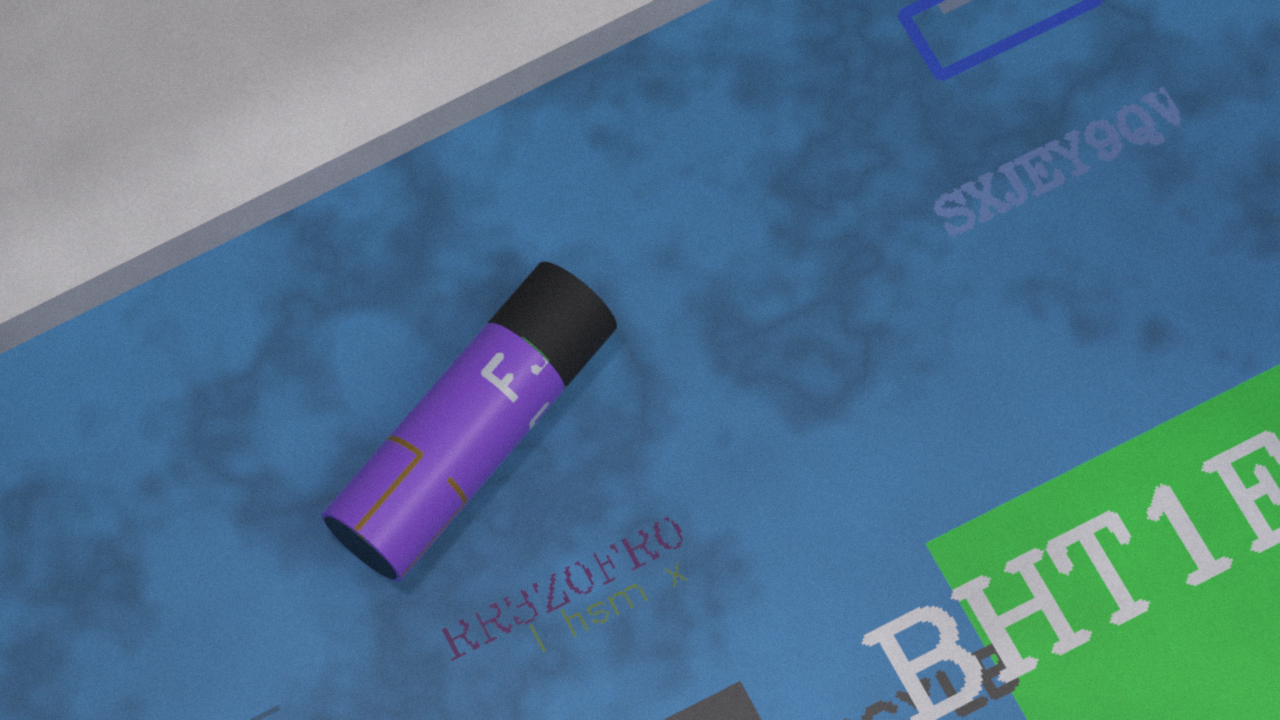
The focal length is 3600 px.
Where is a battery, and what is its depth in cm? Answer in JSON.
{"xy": [469, 421], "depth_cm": 72.2}
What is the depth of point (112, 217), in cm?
74.8
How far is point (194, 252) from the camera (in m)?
0.757
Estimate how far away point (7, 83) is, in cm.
76.0
